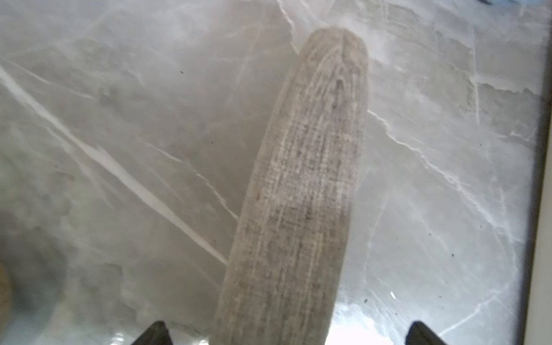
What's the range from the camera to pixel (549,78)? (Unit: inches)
Close to 6.3 inches.
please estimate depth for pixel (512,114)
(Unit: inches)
6.1 inches.
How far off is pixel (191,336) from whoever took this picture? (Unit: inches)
Close to 4.9 inches.
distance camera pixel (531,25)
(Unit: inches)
The depth is 6.3 inches.
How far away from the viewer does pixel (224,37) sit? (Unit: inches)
Pixel (224,37) sits about 5.2 inches away.
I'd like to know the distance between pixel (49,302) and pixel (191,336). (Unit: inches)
About 2.3 inches, straight-line.
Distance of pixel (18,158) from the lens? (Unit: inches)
4.6 inches from the camera.
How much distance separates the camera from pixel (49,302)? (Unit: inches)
4.6 inches from the camera.
